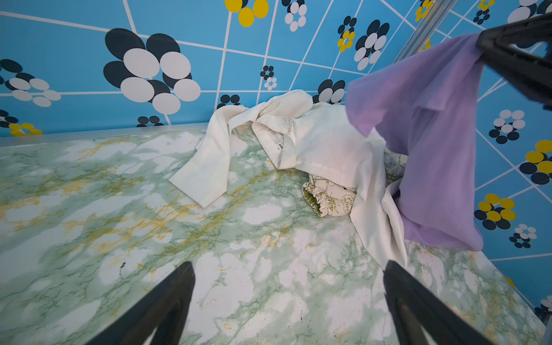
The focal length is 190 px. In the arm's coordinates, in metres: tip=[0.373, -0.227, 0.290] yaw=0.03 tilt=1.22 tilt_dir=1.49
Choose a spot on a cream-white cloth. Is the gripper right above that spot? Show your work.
Cream-white cloth: at (309, 139)
Where the gripper would land: (230, 323)
Offset right in the picture ≈ 0.127 m
Offset up in the picture ≈ 0.338 m
Picture right, in the arm's axes = (cos(yaw), sin(yaw)) = (cos(0.03), sin(0.03)) = (1.000, 0.030)
Picture up, in the arm's axes = (-sin(yaw), cos(yaw)) = (-0.030, 1.000)
Move = offset right × picture right + offset up × picture up = 0.127 × (1.000, 0.030) + 0.338 × (-0.030, 1.000) = (0.117, 0.342) m
New position = tip + move = (0.373, -0.227) + (0.117, 0.342) = (0.490, 0.115) m
Length of the move = √(0.117² + 0.342²) = 0.361 m
Lined up (within 0.02 m)? 0.361 ≥ 0.02, so no
